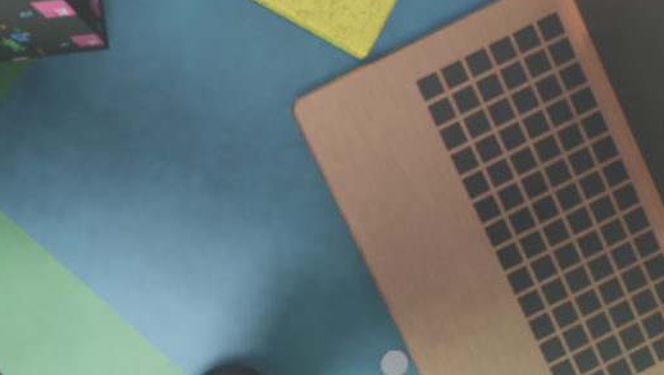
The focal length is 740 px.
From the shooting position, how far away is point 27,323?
0.501 meters

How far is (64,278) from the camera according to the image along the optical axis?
0.504 meters

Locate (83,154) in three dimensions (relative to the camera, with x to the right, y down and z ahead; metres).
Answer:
(-0.171, -0.023, 0.505)

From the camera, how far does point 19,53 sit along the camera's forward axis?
0.475 m

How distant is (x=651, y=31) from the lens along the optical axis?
0.476 m

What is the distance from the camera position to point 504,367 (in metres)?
0.535

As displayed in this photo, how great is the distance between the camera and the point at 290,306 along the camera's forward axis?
52.6cm

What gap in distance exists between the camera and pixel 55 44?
0.464 m

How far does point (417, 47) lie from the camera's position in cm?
52.3

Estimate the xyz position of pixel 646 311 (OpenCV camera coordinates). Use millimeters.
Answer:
(228, 91, 548)

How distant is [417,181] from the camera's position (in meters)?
0.524
